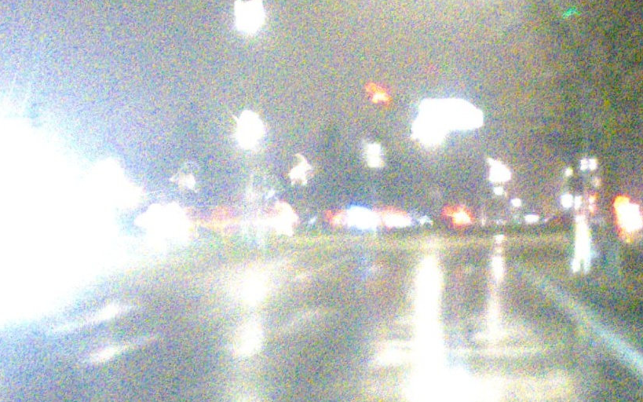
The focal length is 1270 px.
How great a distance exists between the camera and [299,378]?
13.0 meters

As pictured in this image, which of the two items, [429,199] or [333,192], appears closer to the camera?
[429,199]

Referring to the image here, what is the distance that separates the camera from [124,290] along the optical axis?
27.1 metres

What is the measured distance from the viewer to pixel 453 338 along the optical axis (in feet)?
177

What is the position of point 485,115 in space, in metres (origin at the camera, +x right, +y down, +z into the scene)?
(6.95, -3.49, 53.54)

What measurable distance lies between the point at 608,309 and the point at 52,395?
37.8 ft

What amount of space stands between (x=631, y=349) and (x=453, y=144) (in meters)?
38.9

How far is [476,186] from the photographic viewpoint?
5365 cm

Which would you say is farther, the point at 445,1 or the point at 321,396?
the point at 445,1

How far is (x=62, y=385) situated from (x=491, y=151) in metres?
42.2

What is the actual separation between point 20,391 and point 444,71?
4267 centimetres

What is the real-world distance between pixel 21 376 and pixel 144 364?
76.9 inches

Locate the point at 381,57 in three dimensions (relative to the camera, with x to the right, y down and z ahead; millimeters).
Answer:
(2520, -5766, 53816)

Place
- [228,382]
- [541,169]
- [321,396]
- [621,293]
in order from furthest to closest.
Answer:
[541,169]
[621,293]
[228,382]
[321,396]

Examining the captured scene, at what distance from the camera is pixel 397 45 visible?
53.7 m

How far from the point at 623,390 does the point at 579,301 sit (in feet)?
38.6

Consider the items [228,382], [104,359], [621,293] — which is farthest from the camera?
[621,293]

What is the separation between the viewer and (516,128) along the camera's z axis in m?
53.3

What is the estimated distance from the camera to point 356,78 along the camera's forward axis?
5407cm

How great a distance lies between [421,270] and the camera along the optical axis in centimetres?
5397

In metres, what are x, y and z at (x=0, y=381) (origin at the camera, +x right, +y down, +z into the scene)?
(-3.17, 1.71, 13.10)

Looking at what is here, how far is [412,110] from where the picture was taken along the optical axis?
53765 millimetres

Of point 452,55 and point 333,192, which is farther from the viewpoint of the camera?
point 333,192
